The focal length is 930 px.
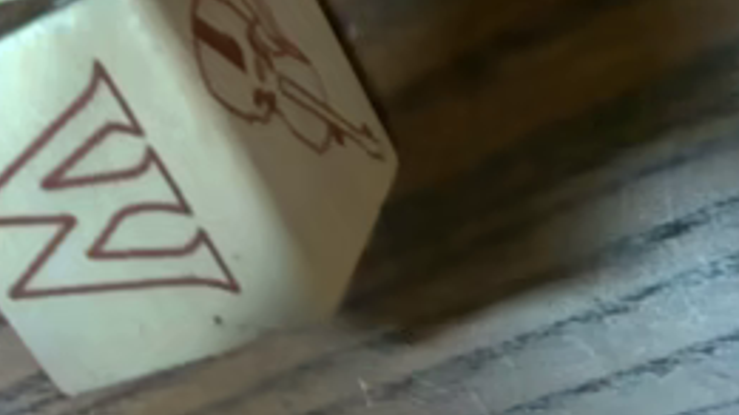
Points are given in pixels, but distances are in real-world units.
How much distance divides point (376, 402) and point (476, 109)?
4.2cm

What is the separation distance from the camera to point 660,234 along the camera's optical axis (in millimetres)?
97

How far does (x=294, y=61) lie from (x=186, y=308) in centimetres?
2.4

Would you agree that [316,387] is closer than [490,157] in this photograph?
No

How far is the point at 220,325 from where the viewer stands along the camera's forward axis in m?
0.076

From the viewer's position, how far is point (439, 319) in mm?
108

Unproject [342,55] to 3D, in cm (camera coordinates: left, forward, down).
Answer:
(0.3, 9.3, -1.6)

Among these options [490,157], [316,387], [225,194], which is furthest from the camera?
[316,387]

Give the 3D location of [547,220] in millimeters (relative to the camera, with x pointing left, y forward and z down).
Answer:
(-19, 99, 1)

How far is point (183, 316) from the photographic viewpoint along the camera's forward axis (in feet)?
0.251

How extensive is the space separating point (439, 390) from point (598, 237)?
2.9cm

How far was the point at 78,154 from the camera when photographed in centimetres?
7.0

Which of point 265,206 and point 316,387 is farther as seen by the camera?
point 316,387

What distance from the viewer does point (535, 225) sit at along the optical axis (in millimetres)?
100

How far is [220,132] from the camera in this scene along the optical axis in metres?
0.068

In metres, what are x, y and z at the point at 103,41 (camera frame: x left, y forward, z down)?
(0.019, 0.065, -0.012)

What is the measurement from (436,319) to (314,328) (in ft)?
0.050

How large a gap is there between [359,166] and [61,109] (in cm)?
3.0

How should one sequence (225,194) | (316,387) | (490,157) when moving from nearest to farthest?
(225,194), (490,157), (316,387)

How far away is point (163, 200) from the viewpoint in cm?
7.1

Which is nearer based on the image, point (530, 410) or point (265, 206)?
point (265, 206)

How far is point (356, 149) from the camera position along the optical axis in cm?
8.9
